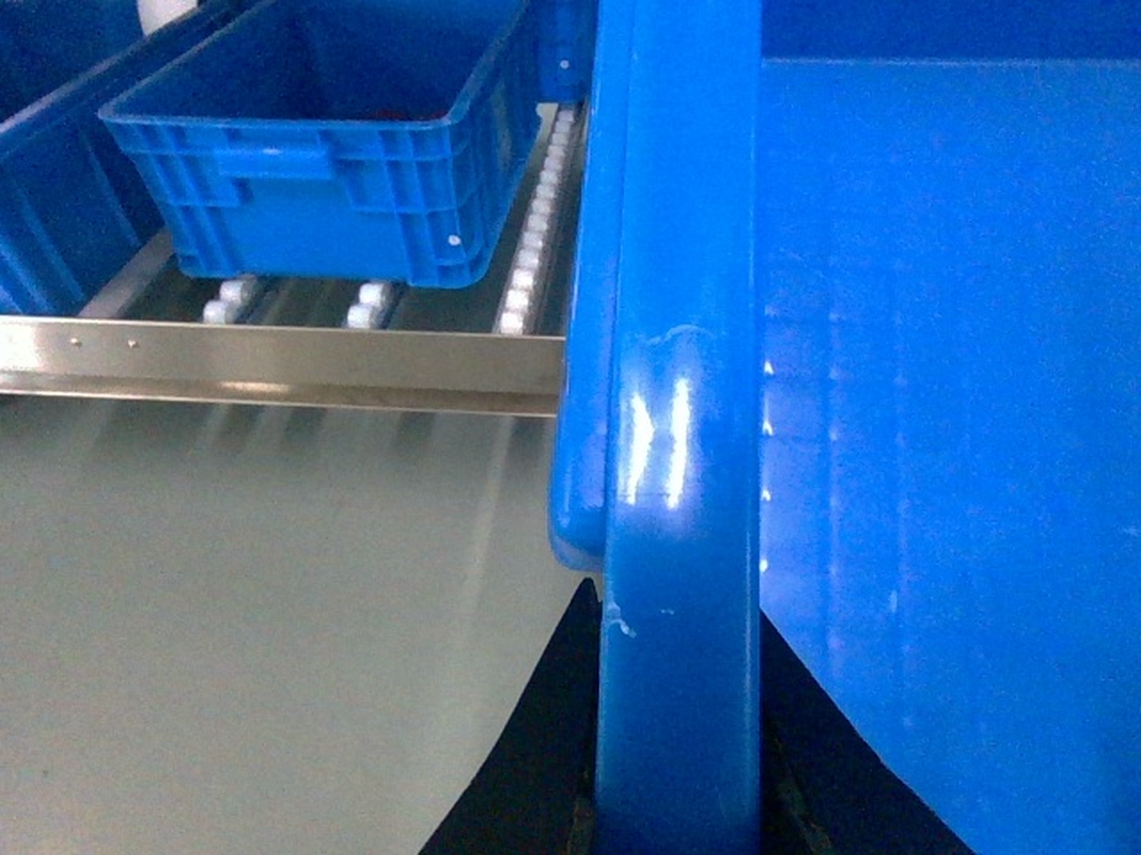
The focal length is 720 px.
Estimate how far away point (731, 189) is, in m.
0.08
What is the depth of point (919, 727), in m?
0.21
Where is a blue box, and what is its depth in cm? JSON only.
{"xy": [350, 143], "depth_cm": 60.6}
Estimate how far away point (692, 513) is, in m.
0.07
